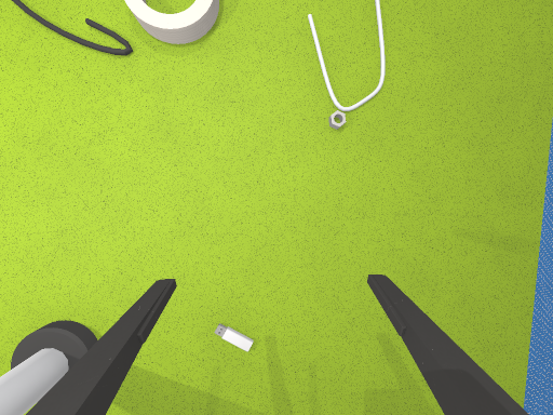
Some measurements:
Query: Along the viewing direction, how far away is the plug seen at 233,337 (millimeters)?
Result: about 282 millimeters
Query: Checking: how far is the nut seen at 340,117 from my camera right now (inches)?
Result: about 11.4 inches
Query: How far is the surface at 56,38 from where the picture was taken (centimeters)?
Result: about 27.1 centimeters
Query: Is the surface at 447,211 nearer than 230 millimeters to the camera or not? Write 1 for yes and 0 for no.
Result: 0
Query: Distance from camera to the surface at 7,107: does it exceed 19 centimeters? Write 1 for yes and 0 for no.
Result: 1
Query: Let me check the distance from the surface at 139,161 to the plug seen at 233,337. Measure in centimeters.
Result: about 26.1 centimeters
